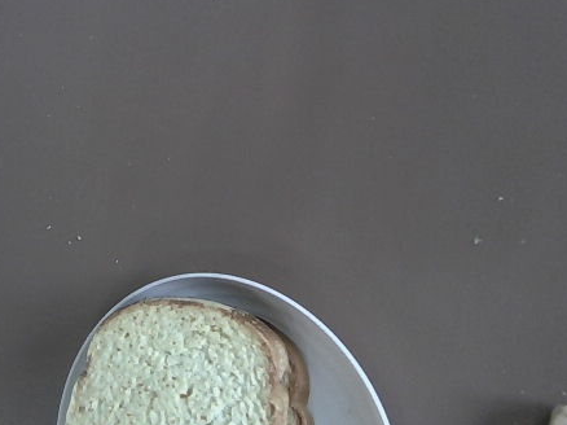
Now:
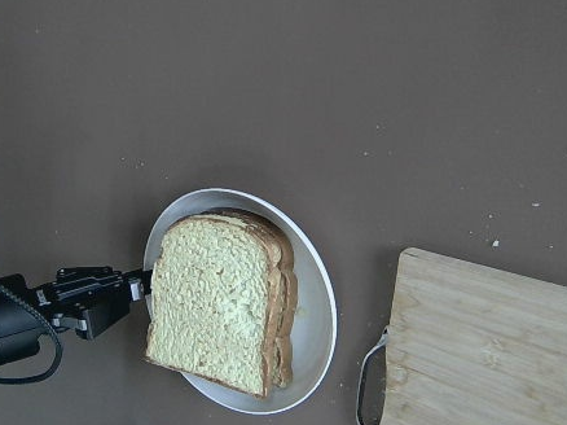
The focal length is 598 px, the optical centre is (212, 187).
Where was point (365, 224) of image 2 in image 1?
[470, 359]
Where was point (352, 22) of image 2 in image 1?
[464, 40]
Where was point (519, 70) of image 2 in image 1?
out of view
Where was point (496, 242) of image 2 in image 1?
out of view
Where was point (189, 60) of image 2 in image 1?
[181, 86]
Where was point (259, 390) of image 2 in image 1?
out of view
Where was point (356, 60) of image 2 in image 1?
[467, 95]
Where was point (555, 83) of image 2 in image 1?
out of view
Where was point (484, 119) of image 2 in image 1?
out of view
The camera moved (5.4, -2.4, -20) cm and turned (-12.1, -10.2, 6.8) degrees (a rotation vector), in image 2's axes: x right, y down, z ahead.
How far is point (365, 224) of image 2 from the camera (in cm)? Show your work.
Same point in image 1: (470, 359)
Lens distortion: small
Without the rotation = (470, 359) rotated by (12.1, 10.2, -6.8) degrees = (610, 199)
Parallax in x = 610 - 365 = 245 px
Pixels from centre = 610 - 212 = 398 px
Depth = (focal length * move right - pixels from centre * move ahead) / parallax = (598 * 5.4 - 398 * (-20)) / 245 = (3229.2 - (-7960)) / 245 = 11189.2 / 245 = 45.7 cm
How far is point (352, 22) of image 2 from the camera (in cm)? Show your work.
Same point in image 1: (464, 40)
Lens distortion: small
Without the rotation = (464, 40) rotated by (12.1, 10.2, -6.8) degrees = (600, -170)
Parallax in x = 600 - 352 = 248 px
Pixels from centre = 600 - 212 = 388 px
Depth = (focal length * move right - pixels from centre * move ahead) / parallax = (598 * 5.4 - 388 * (-20)) / 248 = (3229.2 - (-7760)) / 248 = 10989.2 / 248 = 44.3 cm
